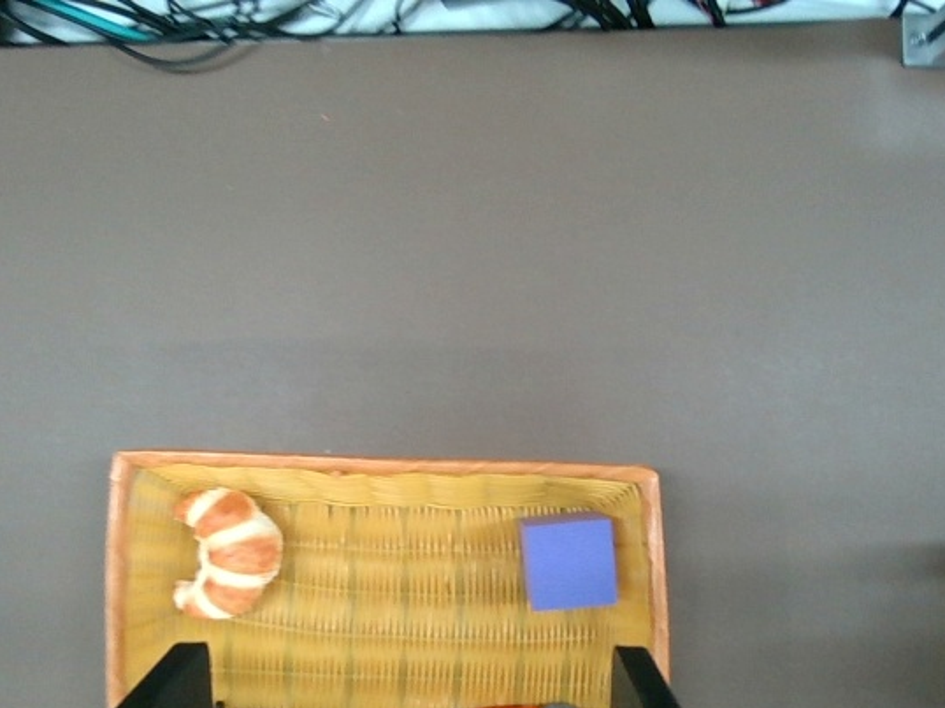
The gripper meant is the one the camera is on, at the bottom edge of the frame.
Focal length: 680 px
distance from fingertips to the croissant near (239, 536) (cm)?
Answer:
I estimate 37 cm.
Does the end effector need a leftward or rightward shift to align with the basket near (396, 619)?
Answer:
Looks like left.
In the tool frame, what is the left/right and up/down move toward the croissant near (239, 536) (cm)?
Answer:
Move the gripper 15 cm to the left and 5 cm down.
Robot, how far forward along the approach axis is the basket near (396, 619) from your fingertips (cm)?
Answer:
Looks like 37 cm.
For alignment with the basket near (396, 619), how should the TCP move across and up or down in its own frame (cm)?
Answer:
In the gripper frame, pointing the fingers straight at the basket near (396, 619) calls for a shift of 4 cm to the left and 12 cm down.
